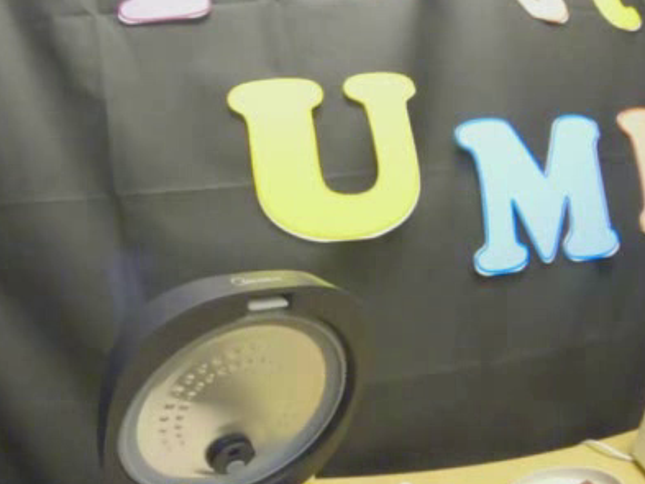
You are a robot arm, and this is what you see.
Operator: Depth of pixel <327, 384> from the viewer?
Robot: 18.6 inches
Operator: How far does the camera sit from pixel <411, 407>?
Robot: 36.2 inches
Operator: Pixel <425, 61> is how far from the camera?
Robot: 38.9 inches
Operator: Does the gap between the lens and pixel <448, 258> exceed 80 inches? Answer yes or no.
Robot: no
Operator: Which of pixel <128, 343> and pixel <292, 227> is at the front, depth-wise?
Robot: pixel <128, 343>
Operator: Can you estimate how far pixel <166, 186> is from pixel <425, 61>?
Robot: 23.1 inches
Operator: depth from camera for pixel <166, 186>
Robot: 34.3 inches
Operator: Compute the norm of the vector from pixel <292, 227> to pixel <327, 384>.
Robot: 18.0 inches
